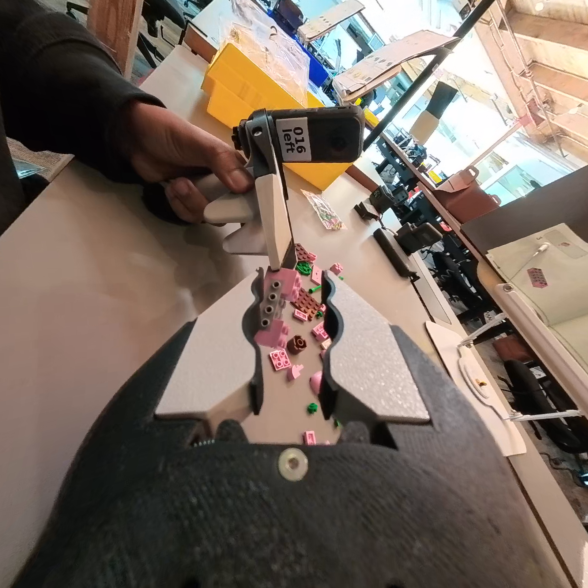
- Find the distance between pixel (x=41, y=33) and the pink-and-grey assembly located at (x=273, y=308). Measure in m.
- Close to 0.279m.
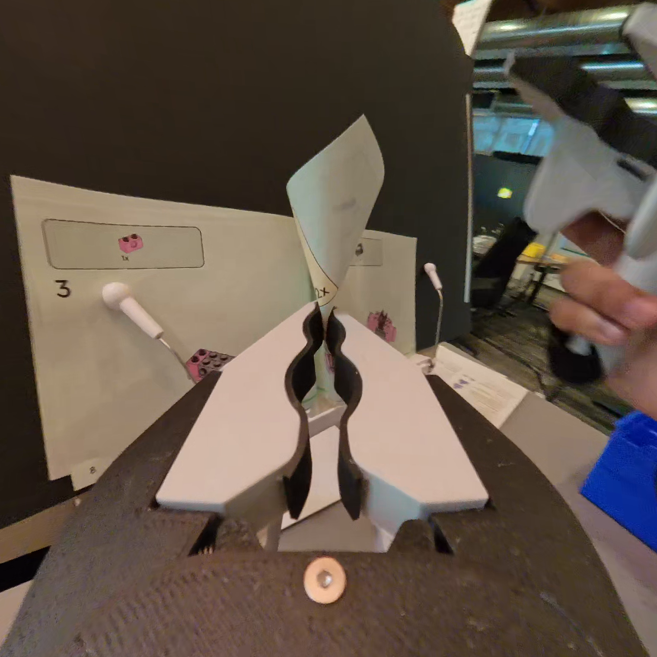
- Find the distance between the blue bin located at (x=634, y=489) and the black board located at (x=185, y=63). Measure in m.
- Close to 0.530m.
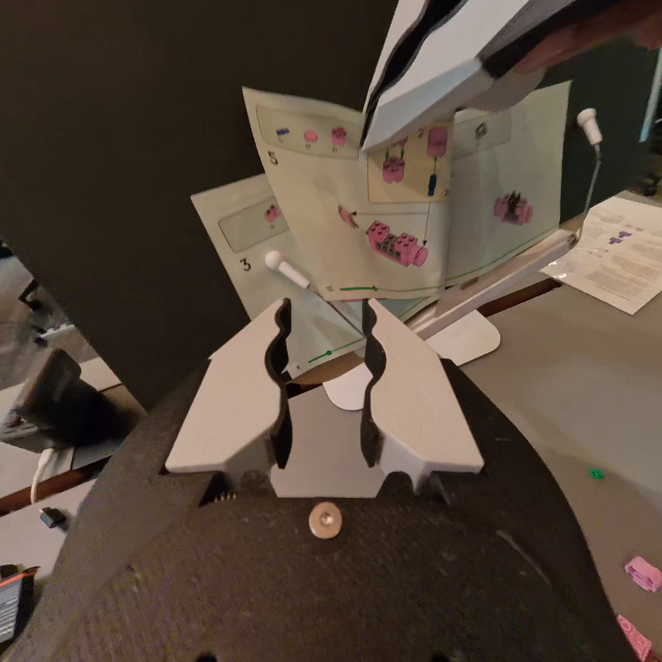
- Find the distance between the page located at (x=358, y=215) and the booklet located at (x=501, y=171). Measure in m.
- Close to 0.116m.
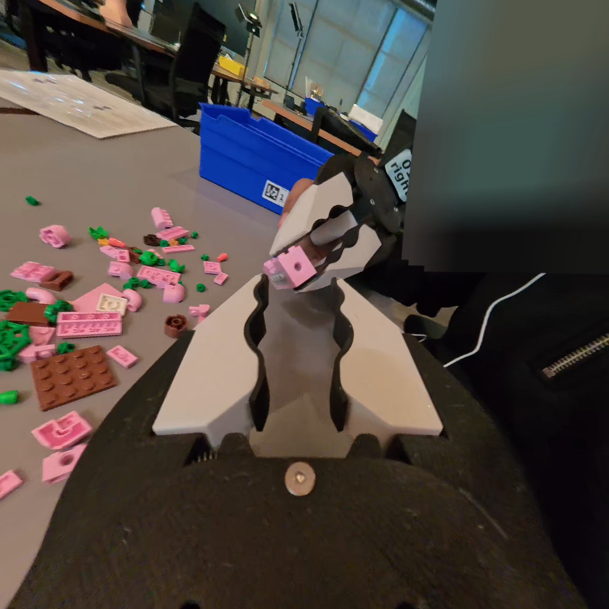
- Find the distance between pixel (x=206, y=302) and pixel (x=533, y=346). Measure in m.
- Close to 0.267m.
